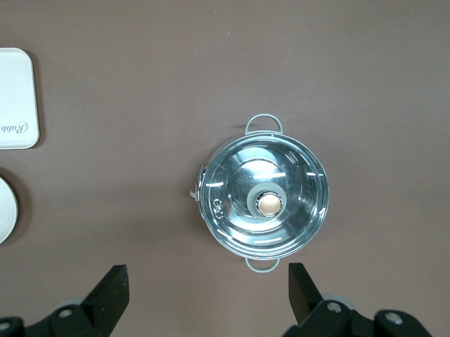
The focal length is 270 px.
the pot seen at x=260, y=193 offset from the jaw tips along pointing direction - 308 mm
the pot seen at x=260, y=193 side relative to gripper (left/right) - right
